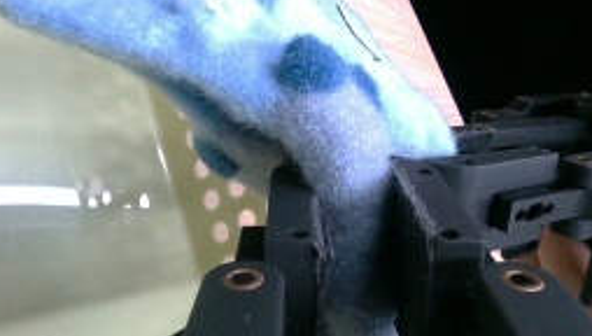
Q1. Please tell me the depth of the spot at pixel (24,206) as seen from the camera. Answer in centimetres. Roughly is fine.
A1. Its depth is about 18 centimetres.

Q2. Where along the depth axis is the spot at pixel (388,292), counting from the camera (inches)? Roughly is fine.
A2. 3 inches from the camera.

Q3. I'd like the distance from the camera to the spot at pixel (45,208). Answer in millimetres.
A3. It's about 190 millimetres away.

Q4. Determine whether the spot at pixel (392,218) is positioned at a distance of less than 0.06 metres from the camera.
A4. No.

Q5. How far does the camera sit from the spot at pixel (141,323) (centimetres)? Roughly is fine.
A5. The spot at pixel (141,323) sits about 20 centimetres away.

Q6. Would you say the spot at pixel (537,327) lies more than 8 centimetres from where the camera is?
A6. No.

